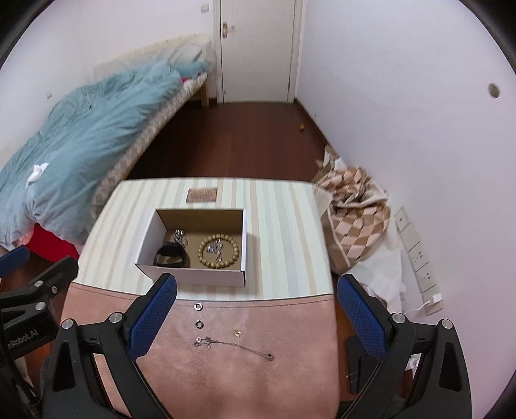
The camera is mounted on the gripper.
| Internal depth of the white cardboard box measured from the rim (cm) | 7cm |
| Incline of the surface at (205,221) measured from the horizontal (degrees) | 86 deg |
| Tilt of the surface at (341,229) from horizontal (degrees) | 15 deg |
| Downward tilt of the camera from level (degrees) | 49 deg |
